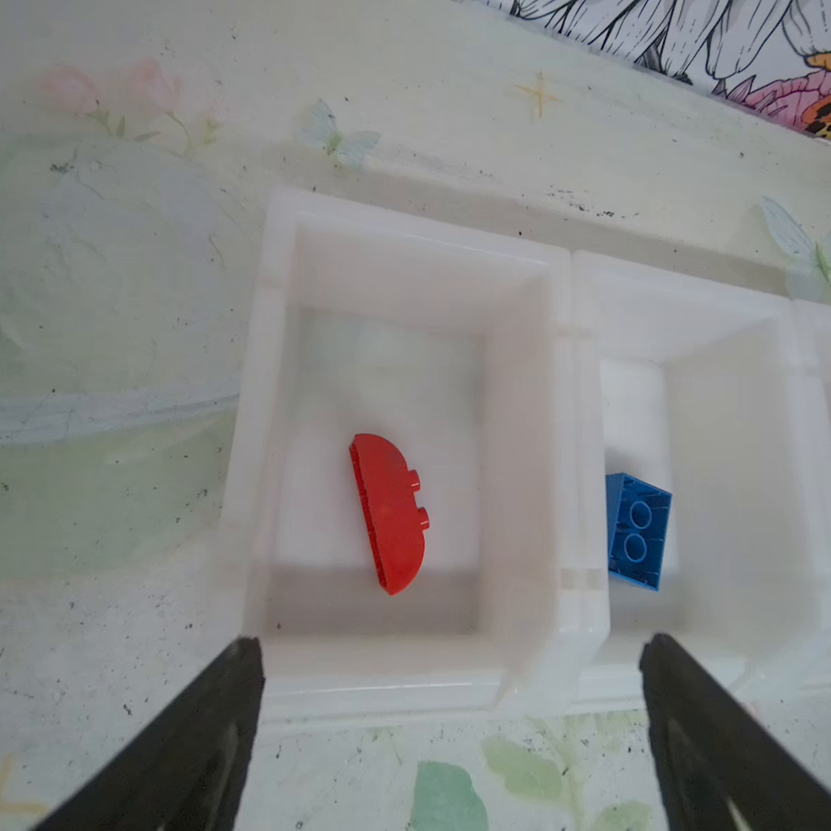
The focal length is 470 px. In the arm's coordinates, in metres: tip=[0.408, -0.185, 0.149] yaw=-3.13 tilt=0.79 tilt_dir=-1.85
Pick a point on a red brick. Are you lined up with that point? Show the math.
Red brick: at (390, 513)
Spot straight below the gripper: (369, 600)
Error right in the image ≈ 0.002 m
Error up in the image ≈ 0.036 m
Image right, in the arm's axes = (cos(yaw), sin(yaw)) = (cos(-3.13), sin(-3.13)) = (-1.000, -0.012)
Image up, in the arm's axes = (-sin(yaw), cos(yaw)) = (0.012, -1.000)
Move = error right × image right + error up × image up = 0.002 × (-1.000, -0.012) + 0.036 × (0.012, -1.000) = (-0.002, -0.036) m
Goal = tip + move = (0.408, -0.185) + (-0.002, -0.036) = (0.406, -0.221) m
Length of the move = √((-0.002)² + (-0.036)²) = 0.036 m
Lined up (within 0.02 m)? 0.036 ≥ 0.02, so no
